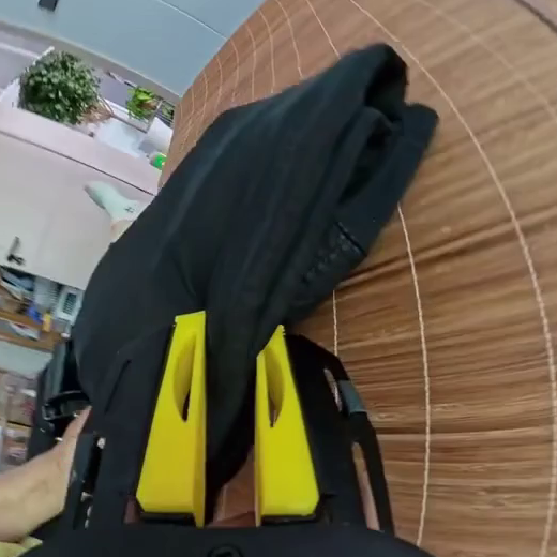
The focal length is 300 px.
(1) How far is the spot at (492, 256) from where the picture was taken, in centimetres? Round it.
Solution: Around 15 centimeters.
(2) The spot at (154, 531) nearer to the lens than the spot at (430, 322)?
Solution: yep
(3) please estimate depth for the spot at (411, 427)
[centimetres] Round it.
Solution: Estimated at 15 centimeters.
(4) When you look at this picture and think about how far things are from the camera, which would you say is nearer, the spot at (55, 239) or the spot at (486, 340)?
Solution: The nearer one is the spot at (486, 340).
